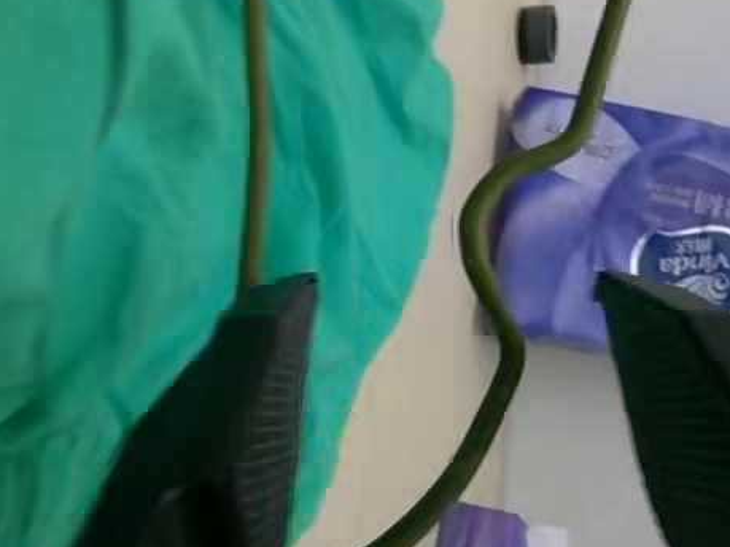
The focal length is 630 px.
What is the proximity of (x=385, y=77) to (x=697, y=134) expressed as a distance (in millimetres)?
365

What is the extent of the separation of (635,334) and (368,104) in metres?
0.238

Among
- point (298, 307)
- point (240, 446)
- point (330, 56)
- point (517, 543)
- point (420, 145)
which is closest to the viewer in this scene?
point (240, 446)

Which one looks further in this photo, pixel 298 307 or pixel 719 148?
pixel 719 148

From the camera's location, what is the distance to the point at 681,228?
53.6cm

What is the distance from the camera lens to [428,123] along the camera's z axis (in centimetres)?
35.8

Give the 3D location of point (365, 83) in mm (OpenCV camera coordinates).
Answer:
(0, -92, 300)

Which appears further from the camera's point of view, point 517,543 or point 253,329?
point 517,543

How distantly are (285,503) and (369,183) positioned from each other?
0.785 feet

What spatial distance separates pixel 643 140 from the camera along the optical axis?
540 mm

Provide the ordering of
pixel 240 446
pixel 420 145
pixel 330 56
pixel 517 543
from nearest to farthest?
pixel 240 446, pixel 330 56, pixel 420 145, pixel 517 543

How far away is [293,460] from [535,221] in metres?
0.498

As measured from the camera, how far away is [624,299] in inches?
3.65

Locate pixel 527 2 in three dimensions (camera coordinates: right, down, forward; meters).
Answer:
(0.178, -0.297, 0.660)

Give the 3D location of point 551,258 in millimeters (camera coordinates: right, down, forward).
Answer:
(165, -14, 548)

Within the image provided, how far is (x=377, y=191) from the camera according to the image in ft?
1.061

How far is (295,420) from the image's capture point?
8.6cm

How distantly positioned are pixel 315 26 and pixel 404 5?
0.061 metres

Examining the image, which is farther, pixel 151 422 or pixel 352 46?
pixel 352 46

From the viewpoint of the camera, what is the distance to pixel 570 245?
1.784 ft

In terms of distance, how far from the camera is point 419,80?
341 millimetres

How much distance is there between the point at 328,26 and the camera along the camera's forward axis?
26.0 cm

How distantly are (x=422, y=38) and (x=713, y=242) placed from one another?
371mm
